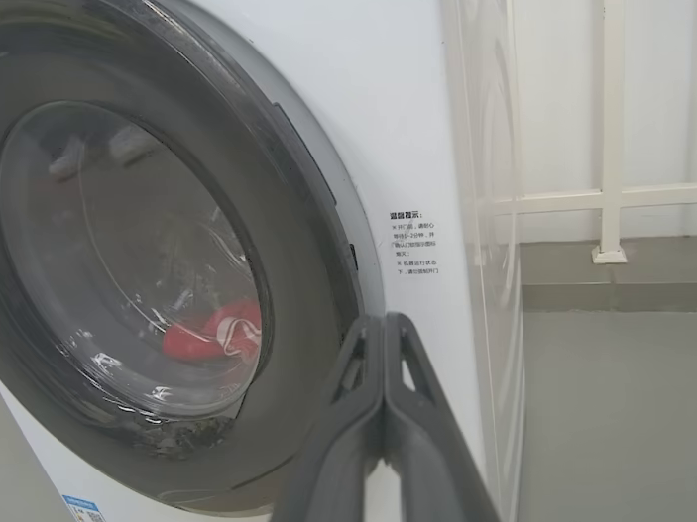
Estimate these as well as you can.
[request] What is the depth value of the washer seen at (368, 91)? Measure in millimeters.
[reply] 281 mm
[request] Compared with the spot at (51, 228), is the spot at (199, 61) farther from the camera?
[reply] no
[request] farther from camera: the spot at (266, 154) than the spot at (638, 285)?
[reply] no
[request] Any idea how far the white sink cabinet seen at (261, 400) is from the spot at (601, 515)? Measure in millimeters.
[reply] white sink cabinet not found
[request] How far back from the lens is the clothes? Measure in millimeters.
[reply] 516 mm
